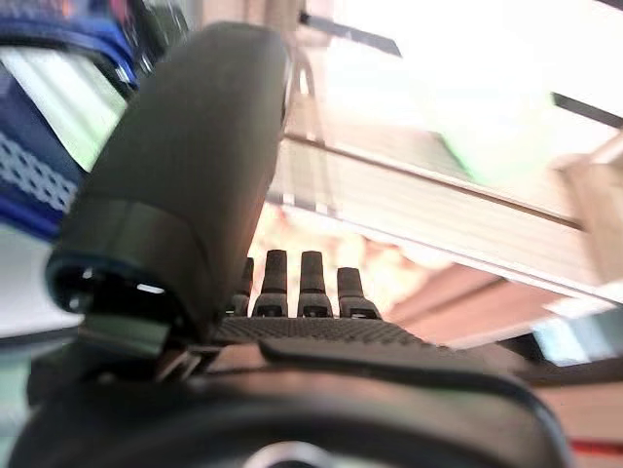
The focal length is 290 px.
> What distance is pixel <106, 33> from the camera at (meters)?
0.265 m
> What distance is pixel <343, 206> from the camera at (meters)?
0.243 m
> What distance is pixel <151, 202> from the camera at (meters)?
0.052 m
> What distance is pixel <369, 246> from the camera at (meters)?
0.421 m
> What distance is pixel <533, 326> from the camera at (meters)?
0.311 m
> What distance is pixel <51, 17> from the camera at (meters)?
0.257 m
